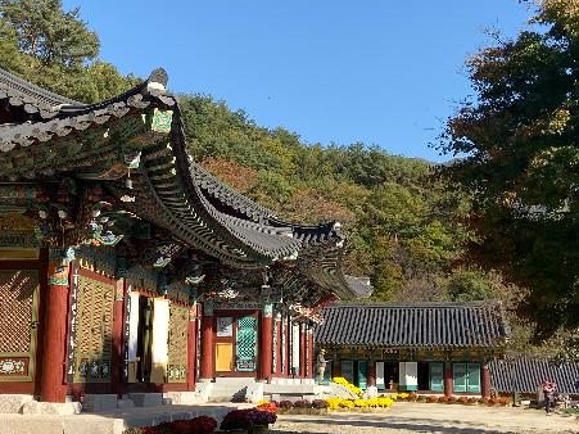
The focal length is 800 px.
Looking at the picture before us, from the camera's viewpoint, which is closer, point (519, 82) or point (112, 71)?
point (519, 82)

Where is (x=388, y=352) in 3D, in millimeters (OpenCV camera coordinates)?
(6703, 9255, 54511)

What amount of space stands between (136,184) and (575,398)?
48.6m

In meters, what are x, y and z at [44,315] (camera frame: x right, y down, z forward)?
(-4.41, 1.77, 14.16)

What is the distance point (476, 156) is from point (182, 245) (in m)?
9.21

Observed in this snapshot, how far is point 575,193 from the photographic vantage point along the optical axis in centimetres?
1082

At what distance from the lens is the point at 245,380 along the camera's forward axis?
1300 inches

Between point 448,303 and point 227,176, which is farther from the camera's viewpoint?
point 227,176

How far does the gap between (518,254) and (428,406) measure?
116ft

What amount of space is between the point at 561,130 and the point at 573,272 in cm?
228

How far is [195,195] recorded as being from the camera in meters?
15.6

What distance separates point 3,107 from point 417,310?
45.6m

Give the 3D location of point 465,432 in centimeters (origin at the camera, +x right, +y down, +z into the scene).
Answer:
(574, 705, 2619)

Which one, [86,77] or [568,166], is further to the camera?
[86,77]

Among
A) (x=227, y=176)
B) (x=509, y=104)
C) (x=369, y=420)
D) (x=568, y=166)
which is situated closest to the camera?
(x=568, y=166)

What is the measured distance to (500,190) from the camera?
12.0 meters

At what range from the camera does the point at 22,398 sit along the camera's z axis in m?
13.8

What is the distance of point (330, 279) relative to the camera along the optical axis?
38.3 metres

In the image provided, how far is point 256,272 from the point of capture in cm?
3074

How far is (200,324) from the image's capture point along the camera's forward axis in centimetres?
2887

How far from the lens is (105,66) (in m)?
67.9

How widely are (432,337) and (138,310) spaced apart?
38.8 metres

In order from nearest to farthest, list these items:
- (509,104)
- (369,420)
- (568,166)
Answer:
(568,166)
(509,104)
(369,420)
